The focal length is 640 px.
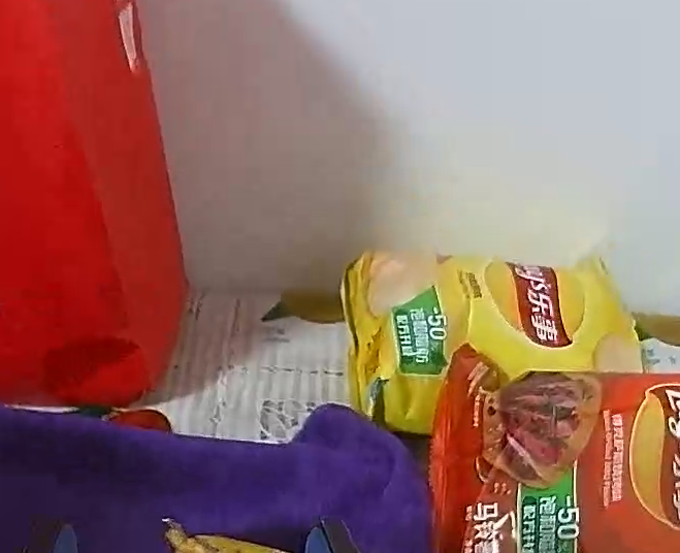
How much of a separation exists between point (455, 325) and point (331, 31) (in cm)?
16.0

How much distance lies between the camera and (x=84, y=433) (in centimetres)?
27.0

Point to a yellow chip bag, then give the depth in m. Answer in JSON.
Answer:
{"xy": [488, 321], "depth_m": 0.315}

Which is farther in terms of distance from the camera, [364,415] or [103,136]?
[364,415]

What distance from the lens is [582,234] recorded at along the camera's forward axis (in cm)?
39.7

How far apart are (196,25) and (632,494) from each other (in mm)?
301

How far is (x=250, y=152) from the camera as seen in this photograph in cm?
35.4

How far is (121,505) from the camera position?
0.873ft

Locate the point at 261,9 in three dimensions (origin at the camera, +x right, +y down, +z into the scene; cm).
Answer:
(-3.3, -13.7, 30.3)

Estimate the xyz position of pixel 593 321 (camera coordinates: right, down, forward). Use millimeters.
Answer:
(141, 20, 331)

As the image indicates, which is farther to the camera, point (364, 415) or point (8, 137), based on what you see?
point (364, 415)

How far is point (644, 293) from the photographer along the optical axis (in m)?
0.427

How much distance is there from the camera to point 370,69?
0.327 metres

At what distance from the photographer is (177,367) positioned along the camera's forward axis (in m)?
0.355

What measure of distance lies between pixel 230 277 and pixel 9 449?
0.595 ft

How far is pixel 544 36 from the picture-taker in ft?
1.035

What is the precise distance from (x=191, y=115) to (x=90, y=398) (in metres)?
0.165

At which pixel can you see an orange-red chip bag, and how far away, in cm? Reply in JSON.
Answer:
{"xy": [603, 497], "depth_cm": 24.1}

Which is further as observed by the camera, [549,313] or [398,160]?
[398,160]
